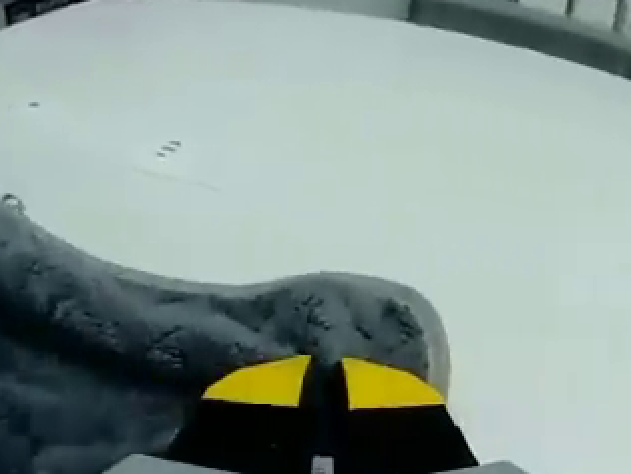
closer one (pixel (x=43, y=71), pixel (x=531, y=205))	pixel (x=531, y=205)
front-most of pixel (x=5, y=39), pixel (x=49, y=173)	pixel (x=49, y=173)
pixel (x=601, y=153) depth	37.2 cm
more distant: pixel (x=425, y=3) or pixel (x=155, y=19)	pixel (x=425, y=3)
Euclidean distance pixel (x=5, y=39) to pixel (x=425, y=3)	191.0 cm
